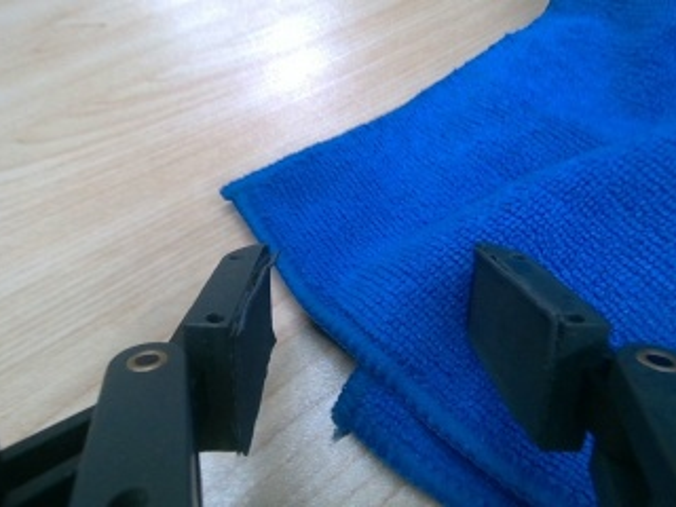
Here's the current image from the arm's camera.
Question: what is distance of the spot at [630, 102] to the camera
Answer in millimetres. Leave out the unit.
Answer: 155

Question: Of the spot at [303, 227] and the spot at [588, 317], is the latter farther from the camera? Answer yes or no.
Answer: No

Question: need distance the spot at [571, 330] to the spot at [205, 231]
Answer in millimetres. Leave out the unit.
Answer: 106

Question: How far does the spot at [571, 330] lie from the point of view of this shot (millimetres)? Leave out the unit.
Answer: 68

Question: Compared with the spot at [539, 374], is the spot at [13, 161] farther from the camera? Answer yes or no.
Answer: Yes

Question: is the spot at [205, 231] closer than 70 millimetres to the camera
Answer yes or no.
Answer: No

